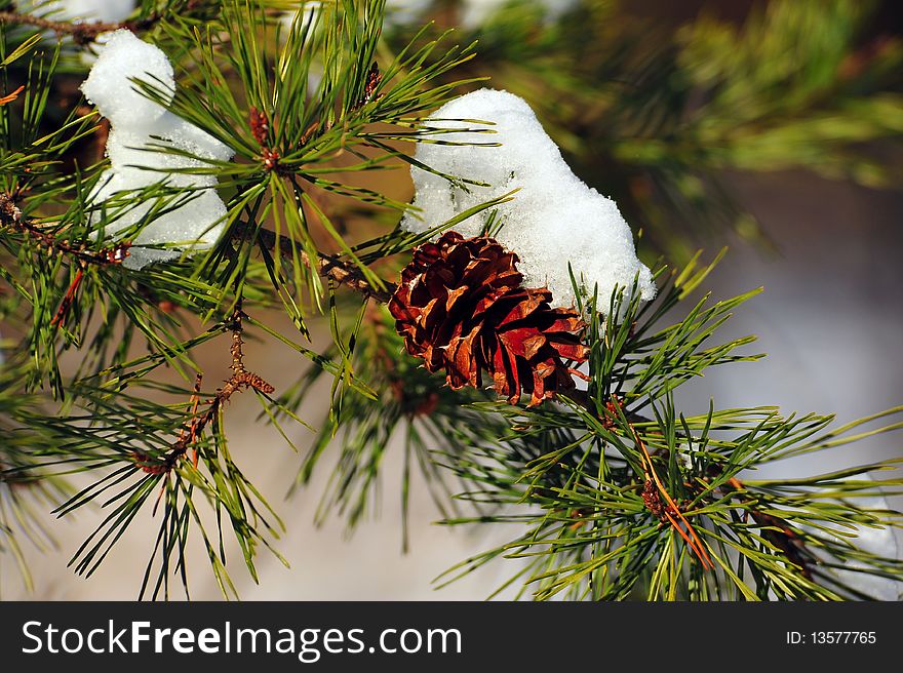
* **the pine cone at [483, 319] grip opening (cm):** 4
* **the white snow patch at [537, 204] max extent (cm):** 8
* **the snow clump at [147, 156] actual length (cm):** 6
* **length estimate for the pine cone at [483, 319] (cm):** 5
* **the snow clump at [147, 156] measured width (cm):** 4
